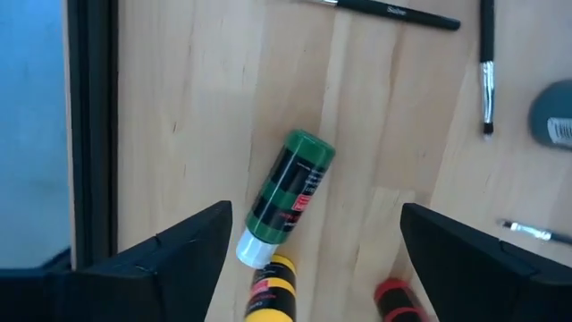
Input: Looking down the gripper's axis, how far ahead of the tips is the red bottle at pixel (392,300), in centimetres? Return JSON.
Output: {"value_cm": 7.5}
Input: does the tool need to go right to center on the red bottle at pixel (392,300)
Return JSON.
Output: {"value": true}
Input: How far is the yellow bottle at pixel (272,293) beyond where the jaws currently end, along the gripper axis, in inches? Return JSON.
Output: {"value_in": 1.9}
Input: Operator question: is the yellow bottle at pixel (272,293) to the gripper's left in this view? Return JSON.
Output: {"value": true}
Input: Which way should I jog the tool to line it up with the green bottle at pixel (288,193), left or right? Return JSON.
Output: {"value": "left"}
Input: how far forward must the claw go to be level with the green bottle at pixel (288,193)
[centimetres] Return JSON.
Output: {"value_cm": 7.3}
